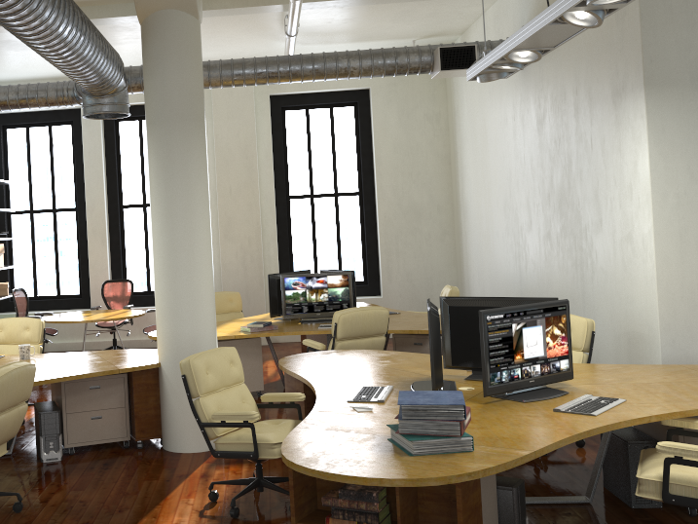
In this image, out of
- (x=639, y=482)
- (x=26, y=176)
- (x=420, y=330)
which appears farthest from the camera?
(x=26, y=176)

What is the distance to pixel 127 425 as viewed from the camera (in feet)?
24.0

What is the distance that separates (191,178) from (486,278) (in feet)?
20.0

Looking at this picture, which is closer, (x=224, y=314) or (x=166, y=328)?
(x=166, y=328)

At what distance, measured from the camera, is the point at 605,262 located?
813 cm

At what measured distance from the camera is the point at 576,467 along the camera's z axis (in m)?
6.74

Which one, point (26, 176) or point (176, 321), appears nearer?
point (176, 321)

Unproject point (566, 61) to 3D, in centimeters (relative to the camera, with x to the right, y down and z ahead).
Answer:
(203, -192, 870)

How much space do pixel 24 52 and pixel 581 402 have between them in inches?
354

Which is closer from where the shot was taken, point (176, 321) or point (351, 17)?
point (176, 321)

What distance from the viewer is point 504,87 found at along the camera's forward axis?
10.8m

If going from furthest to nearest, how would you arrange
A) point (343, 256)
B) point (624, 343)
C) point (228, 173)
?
point (343, 256) > point (228, 173) > point (624, 343)

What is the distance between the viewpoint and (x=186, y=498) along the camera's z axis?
597 centimetres

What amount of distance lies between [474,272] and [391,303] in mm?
1621

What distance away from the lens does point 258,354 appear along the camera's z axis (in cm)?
943

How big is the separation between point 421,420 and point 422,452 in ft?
0.51

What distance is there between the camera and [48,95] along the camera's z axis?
9.98 m

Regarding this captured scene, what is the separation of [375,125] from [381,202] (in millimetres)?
1216

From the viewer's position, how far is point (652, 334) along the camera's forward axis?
24.0 feet

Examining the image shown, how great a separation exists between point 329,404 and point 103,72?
4.24 metres

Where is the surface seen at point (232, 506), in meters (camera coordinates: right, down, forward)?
(-0.75, 1.56, 5.53)

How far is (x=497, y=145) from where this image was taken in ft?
36.9

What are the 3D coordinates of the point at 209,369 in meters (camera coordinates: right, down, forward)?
(-0.94, 0.73, 5.81)
